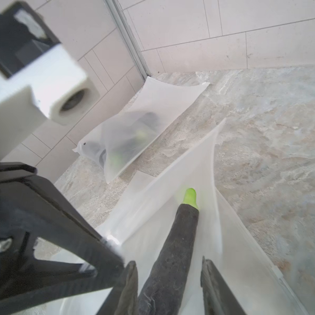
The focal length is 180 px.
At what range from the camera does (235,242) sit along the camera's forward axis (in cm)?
23.6

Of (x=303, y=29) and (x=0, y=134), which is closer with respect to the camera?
(x=0, y=134)

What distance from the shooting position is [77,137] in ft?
2.114

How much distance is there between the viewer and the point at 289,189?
0.803 feet

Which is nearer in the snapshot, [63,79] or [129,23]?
[63,79]

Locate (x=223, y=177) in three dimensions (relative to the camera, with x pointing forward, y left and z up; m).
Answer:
(0.307, -0.118, -0.034)

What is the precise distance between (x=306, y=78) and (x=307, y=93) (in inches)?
1.73

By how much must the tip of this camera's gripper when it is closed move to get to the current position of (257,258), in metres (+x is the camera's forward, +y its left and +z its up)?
(0.122, -0.122, -0.066)

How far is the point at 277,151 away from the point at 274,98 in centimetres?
13.2

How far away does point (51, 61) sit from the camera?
3.91 inches

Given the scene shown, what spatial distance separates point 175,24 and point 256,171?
18.31 inches

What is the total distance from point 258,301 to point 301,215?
0.378 ft

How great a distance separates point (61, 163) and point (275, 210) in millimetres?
628

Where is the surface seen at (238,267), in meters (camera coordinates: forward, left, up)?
(0.217, -0.106, -0.134)

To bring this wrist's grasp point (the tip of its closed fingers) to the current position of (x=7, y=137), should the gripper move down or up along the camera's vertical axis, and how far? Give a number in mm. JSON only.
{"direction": "up", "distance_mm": 67}

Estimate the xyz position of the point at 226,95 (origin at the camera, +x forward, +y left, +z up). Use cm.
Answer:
(43.0, -16.9, 13.9)

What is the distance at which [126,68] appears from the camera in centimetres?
70.5

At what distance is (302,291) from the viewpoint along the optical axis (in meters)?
0.177

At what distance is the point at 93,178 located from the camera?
19.02 inches

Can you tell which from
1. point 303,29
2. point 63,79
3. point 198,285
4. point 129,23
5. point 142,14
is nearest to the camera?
point 63,79

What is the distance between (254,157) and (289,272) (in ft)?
0.548

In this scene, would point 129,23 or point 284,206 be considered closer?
point 284,206

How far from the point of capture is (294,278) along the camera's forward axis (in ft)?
0.611

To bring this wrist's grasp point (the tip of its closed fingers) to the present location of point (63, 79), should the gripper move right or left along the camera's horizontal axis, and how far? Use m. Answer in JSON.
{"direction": "left", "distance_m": 0.056}

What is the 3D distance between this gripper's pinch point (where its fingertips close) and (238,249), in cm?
18.3

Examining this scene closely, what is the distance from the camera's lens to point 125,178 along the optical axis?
42.4cm

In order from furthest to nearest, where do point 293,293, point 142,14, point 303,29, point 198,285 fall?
1. point 142,14
2. point 303,29
3. point 198,285
4. point 293,293
